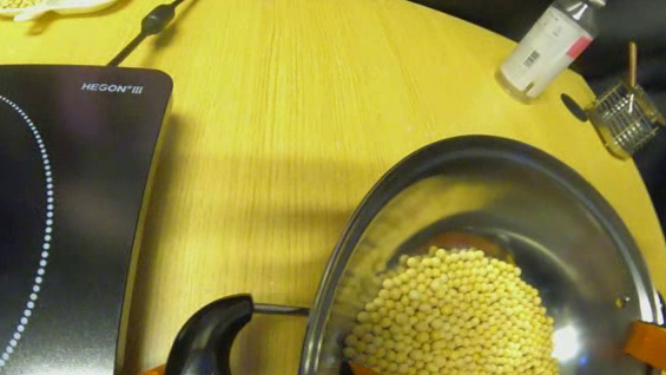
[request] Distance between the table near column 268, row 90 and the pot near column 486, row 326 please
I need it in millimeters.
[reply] About 226 millimeters.
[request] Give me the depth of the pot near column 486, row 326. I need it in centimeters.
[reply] About 19.9 centimeters.
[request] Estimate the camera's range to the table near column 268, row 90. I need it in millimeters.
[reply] About 256 millimeters.
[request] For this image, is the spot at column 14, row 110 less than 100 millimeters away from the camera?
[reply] Nope.
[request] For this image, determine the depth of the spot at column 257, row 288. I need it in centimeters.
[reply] About 17.8 centimeters.
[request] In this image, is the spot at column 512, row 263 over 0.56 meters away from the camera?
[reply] Nope.
